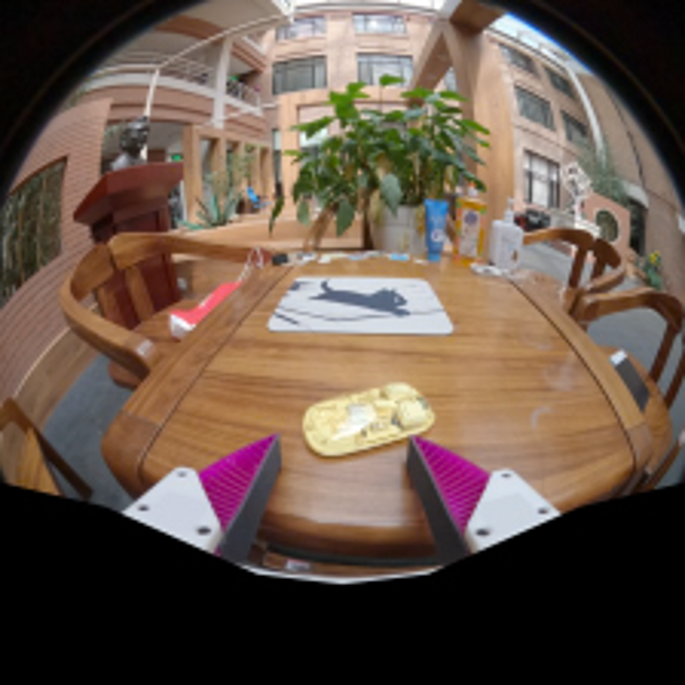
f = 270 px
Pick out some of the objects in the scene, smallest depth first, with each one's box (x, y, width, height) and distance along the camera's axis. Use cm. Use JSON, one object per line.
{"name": "white mouse pad", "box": [269, 278, 184, 58], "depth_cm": 42.2}
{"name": "white pump bottle", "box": [489, 199, 34, 73], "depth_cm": 55.9}
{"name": "blue tube", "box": [425, 199, 25, 64], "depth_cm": 56.9}
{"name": "orange bottle", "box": [453, 187, 33, 79], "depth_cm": 57.6}
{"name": "potted green plant", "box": [284, 83, 205, 165], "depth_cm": 86.0}

